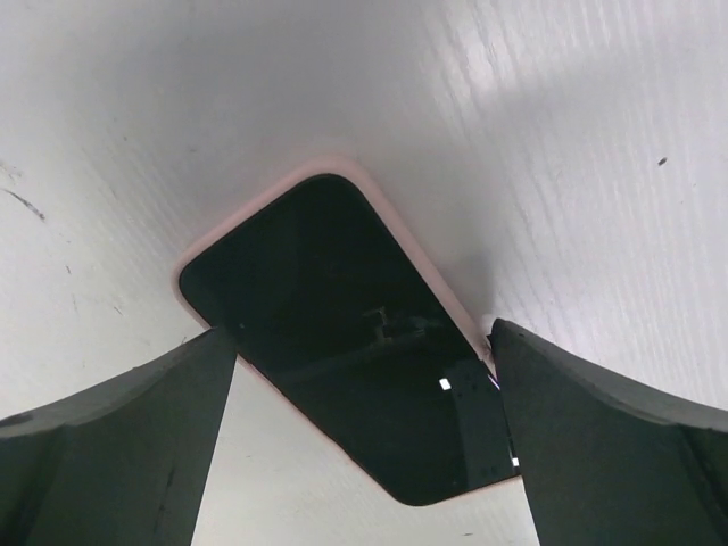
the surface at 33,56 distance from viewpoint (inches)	4.7
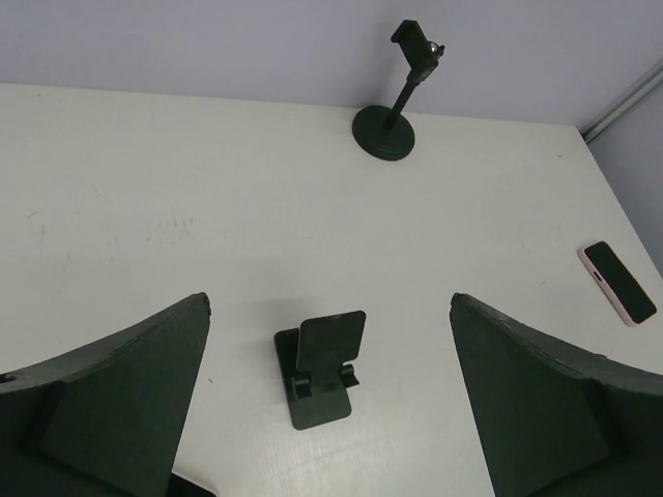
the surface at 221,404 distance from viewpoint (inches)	17.3
